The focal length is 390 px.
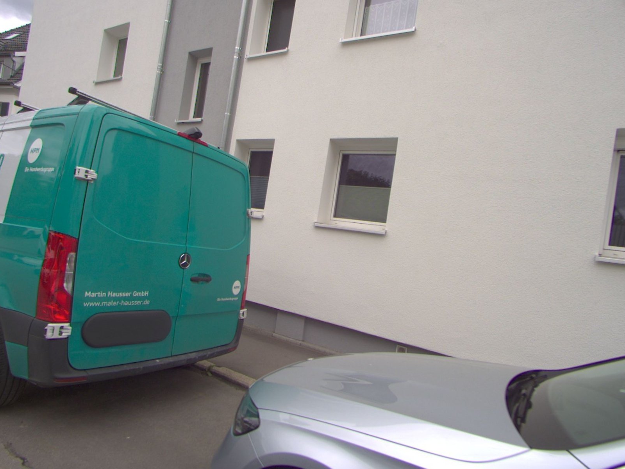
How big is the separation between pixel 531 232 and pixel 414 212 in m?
1.37

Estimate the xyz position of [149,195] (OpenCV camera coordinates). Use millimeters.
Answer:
(-1251, -287, 2976)

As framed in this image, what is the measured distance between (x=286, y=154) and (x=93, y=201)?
3.90 m

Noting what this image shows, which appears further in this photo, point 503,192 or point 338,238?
point 338,238

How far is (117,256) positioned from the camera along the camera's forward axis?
2752 mm

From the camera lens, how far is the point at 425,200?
16.5 feet

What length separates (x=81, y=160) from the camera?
2.63m

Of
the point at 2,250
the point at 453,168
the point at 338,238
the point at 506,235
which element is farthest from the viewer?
the point at 338,238

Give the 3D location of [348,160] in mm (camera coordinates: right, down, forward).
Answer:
(578, -1139, 6198)

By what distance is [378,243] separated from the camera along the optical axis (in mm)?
5282

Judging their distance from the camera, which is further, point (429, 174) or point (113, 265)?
point (429, 174)

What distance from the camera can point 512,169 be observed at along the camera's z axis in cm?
454

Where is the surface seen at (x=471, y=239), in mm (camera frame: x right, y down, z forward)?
(1933, 57, 4669)

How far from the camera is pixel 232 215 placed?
12.2 feet

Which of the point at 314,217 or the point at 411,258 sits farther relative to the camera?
the point at 314,217

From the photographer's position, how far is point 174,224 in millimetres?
3143

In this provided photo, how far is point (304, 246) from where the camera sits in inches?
232

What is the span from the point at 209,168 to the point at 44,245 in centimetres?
140

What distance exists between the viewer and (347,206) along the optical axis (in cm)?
602

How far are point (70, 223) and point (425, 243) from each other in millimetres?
3891

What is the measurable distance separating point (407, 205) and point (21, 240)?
4116mm

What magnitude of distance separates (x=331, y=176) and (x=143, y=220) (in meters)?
3.54

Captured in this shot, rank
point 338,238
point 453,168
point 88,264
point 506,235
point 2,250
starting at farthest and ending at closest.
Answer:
point 338,238 → point 453,168 → point 506,235 → point 2,250 → point 88,264
